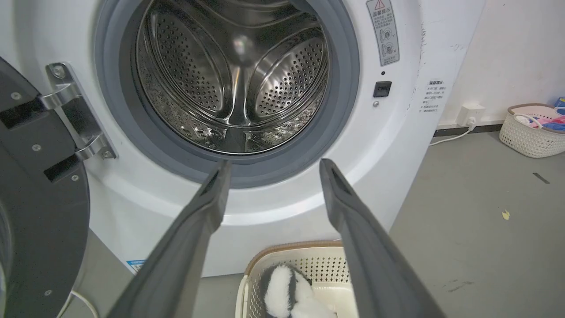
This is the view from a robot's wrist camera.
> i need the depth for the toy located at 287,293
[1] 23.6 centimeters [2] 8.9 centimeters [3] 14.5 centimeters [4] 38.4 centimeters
4
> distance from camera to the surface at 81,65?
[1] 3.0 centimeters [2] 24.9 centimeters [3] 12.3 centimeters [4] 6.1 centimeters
2
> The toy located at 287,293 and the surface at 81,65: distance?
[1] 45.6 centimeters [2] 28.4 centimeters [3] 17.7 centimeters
1
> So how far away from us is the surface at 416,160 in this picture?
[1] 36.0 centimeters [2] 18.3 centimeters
1
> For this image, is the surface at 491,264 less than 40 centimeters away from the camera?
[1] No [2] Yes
1
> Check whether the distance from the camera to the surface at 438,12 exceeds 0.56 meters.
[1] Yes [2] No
2
